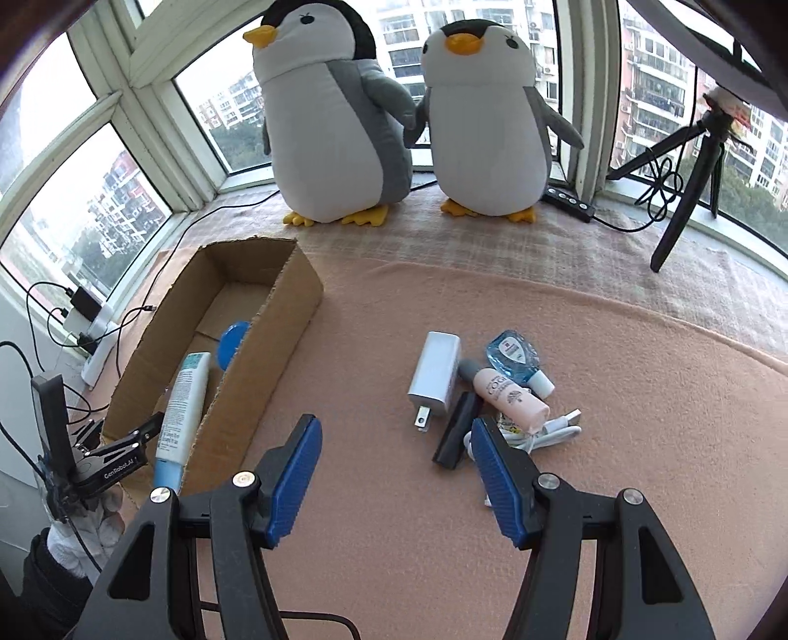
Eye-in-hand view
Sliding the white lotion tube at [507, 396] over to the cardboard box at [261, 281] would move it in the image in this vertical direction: up.
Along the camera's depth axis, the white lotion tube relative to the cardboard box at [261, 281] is closer.
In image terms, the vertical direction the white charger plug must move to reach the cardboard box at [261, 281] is up.
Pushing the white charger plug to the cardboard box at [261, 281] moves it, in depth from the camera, farther
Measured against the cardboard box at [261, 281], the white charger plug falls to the right in the image.
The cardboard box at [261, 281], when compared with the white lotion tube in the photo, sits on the left.
